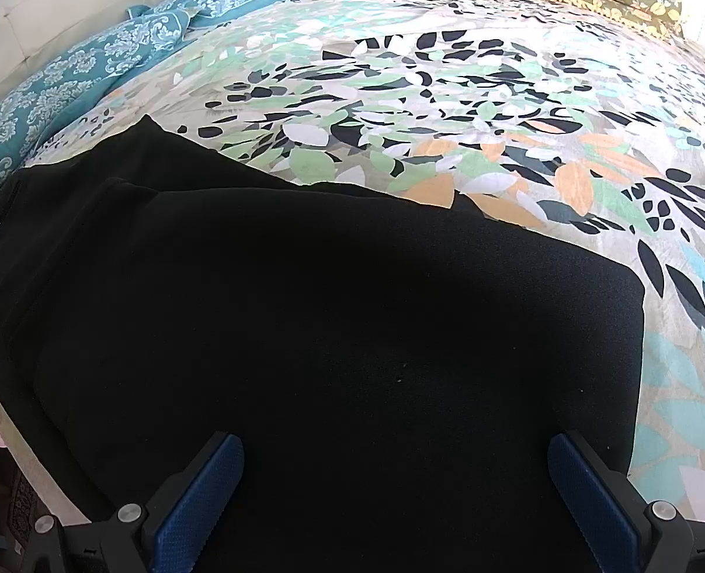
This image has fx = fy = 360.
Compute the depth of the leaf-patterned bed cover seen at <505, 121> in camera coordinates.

The leaf-patterned bed cover seen at <505, 121> has a depth from the camera of 9.5 in.

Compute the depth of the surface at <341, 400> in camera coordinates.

The surface at <341, 400> has a depth from the camera of 4.4 in.

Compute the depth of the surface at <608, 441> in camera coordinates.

The surface at <608, 441> has a depth from the camera of 3.5 in.

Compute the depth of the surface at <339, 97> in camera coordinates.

The surface at <339, 97> has a depth from the camera of 11.7 in.

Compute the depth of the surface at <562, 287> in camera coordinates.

The surface at <562, 287> has a depth from the camera of 4.5 in.

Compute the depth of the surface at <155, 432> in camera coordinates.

The surface at <155, 432> has a depth from the camera of 4.4 in.

